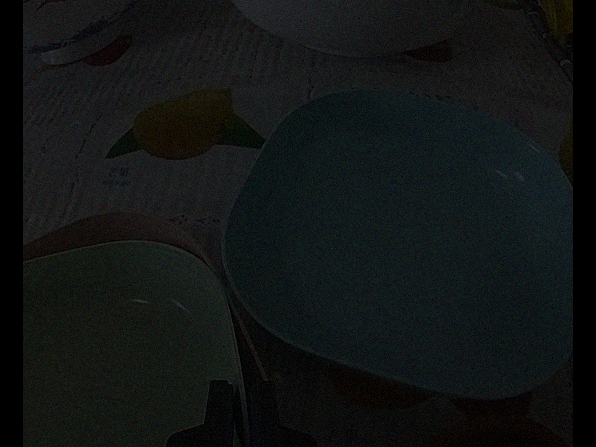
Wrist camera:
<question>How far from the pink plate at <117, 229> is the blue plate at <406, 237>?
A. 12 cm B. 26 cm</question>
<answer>A. 12 cm</answer>
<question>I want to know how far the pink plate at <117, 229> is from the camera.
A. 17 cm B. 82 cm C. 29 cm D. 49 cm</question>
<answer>A. 17 cm</answer>
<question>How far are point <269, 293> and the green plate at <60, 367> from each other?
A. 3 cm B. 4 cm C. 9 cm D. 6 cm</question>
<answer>C. 9 cm</answer>
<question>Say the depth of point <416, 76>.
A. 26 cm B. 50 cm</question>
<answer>A. 26 cm</answer>
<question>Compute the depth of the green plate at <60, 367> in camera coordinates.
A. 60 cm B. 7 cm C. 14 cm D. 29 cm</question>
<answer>C. 14 cm</answer>
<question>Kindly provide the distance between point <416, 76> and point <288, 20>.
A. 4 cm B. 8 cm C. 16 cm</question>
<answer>B. 8 cm</answer>
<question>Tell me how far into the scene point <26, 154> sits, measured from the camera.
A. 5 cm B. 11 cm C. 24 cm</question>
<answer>C. 24 cm</answer>
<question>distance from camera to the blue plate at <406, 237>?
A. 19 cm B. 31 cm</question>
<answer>A. 19 cm</answer>
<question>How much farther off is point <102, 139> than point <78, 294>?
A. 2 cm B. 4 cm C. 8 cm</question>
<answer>C. 8 cm</answer>
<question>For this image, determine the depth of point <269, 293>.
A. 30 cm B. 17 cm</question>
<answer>B. 17 cm</answer>
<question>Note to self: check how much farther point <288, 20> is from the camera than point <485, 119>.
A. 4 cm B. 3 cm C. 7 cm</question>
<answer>A. 4 cm</answer>
